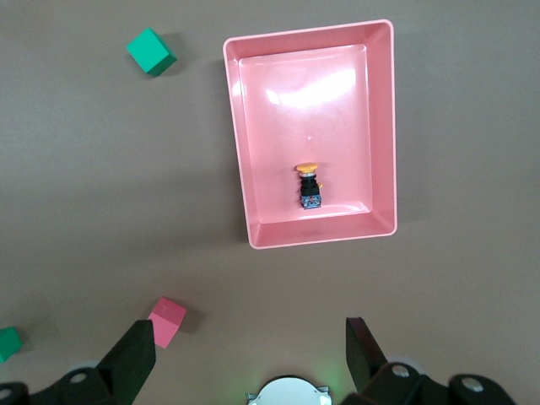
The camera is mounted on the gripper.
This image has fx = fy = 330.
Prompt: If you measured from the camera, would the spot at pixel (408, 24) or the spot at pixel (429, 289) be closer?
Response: The spot at pixel (408, 24)

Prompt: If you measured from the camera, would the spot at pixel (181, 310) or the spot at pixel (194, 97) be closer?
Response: The spot at pixel (194, 97)

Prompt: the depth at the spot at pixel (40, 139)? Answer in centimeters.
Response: 58.8 centimetres

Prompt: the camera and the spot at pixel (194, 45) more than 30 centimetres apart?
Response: Yes

